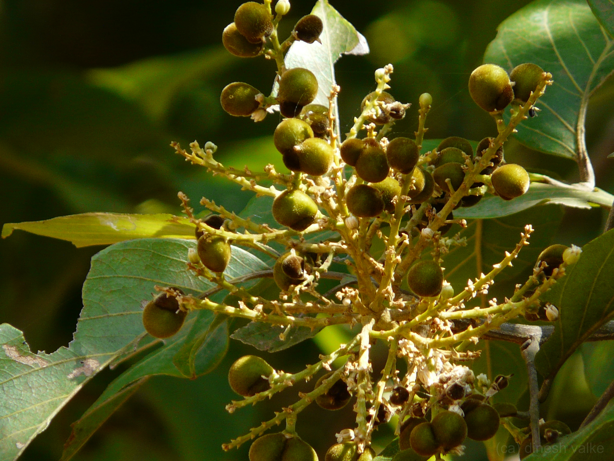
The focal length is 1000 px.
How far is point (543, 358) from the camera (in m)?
0.345
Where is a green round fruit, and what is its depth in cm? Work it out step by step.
Position in the image: (296, 91)
Edge pixels: (284, 116), (306, 69)
Size in pixels = √((306 - 284)² + (116 - 69)²) = 52 px
Real size ≈ 1.7 cm
Distance = focal length · real size / size in pixels = 1000 · 1.7 / 52 = 32.7 cm
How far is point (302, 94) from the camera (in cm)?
32.4
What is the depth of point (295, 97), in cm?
32.5
